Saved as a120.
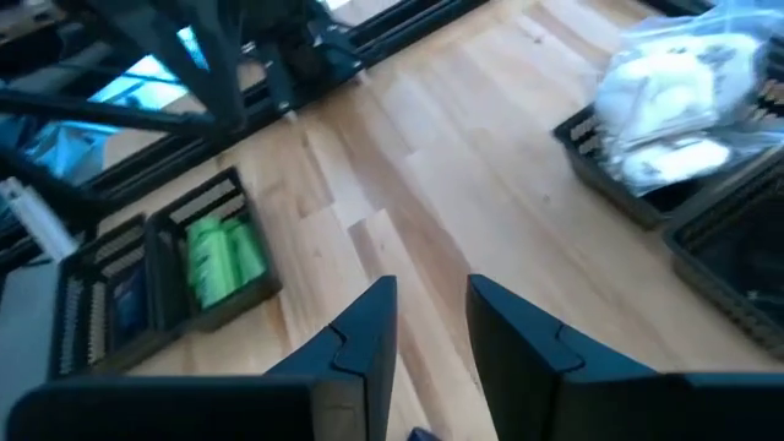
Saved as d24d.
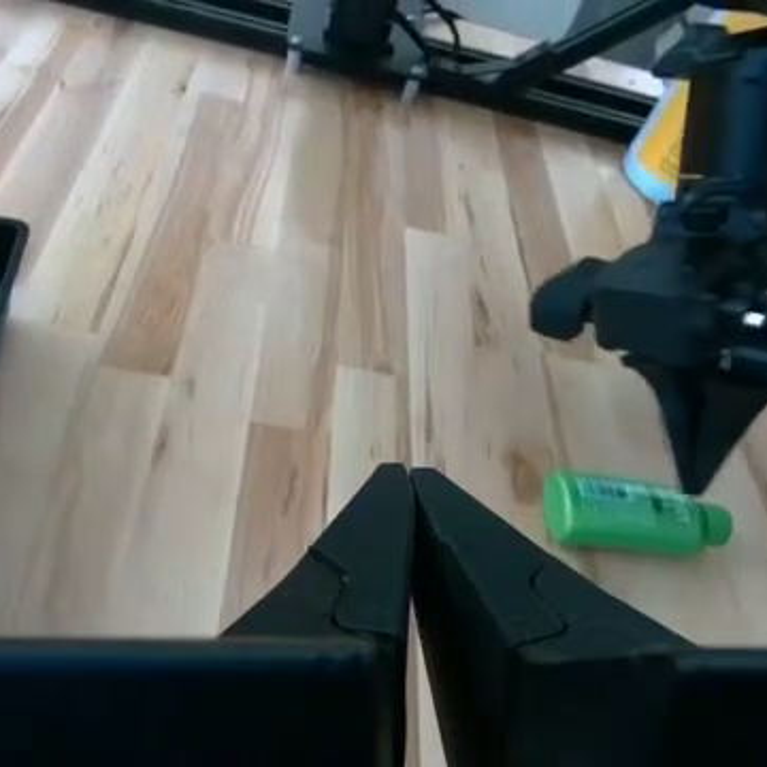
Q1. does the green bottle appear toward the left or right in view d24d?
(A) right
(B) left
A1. (A) right

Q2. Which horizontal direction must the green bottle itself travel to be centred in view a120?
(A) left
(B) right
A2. (B) right

